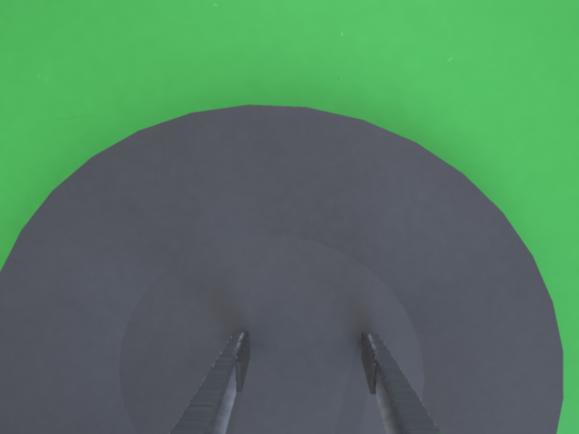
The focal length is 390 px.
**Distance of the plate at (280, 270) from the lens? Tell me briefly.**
Looks like 0.156 m.

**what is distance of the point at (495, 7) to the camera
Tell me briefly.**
Its depth is about 0.139 m.

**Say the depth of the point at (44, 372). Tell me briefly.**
It's 0.159 m away.

